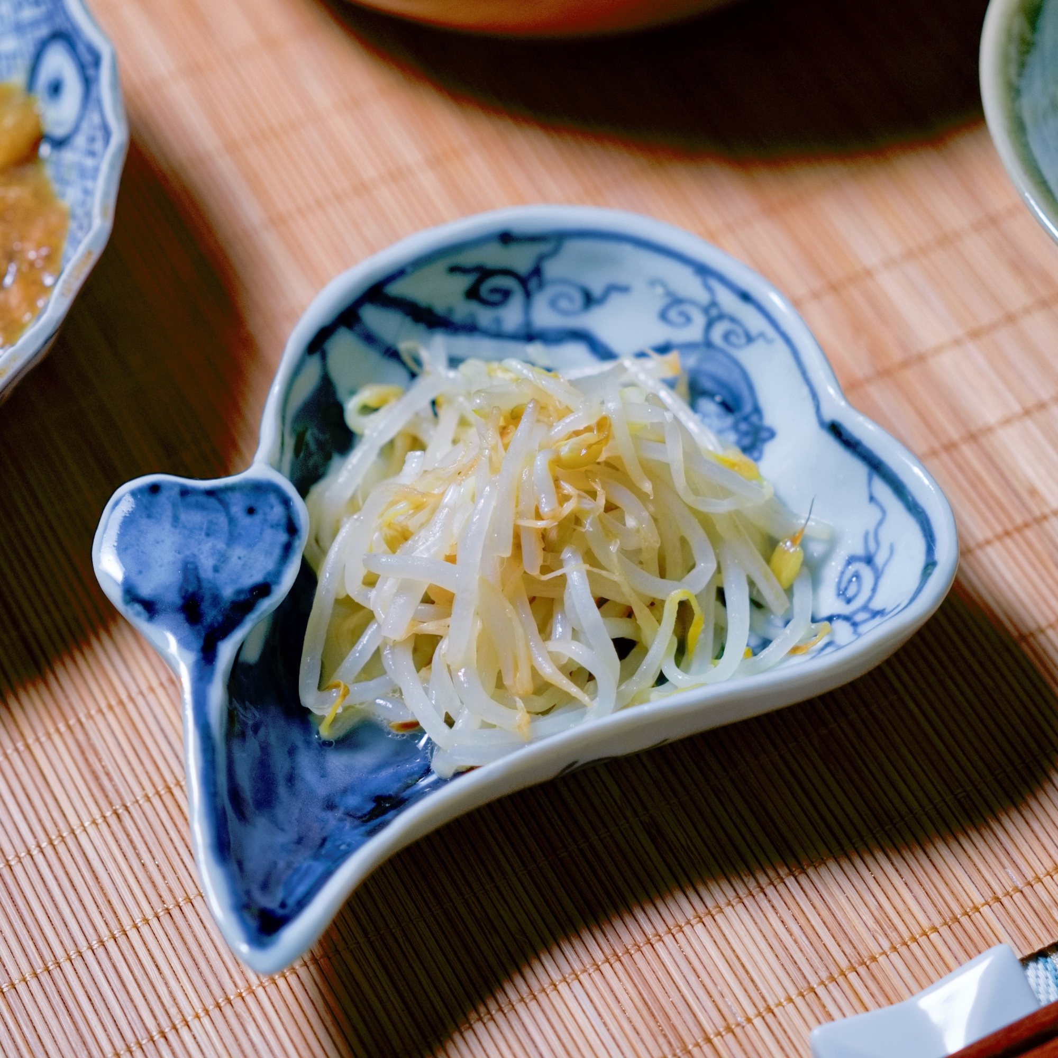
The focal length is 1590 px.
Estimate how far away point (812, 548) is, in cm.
28.7
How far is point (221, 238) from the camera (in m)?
0.344
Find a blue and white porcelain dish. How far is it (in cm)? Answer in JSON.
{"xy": [264, 587], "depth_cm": 25.8}
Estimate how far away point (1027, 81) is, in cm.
29.1
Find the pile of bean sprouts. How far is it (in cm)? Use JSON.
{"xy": [540, 556], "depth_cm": 27.2}
